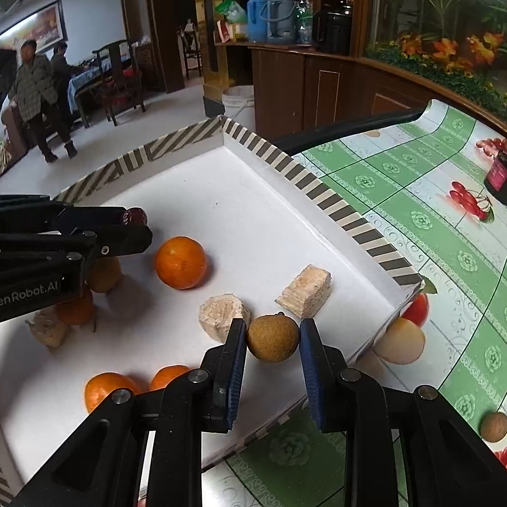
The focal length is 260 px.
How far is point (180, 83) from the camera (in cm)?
275.4
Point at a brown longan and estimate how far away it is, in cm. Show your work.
Location: (272, 338)
Opposite edges: (269, 314), (277, 362)
Size in the image = √((277 - 269)² + (362 - 314)²) = 49 px
Physical size ≈ 2.2 cm
Distance = focal length · physical size / size in the image = 260 · 2.2 / 49 = 11.7 cm
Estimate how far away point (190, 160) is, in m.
0.228
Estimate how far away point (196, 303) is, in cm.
15.3
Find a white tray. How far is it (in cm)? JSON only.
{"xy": [245, 224], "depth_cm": 18.7}
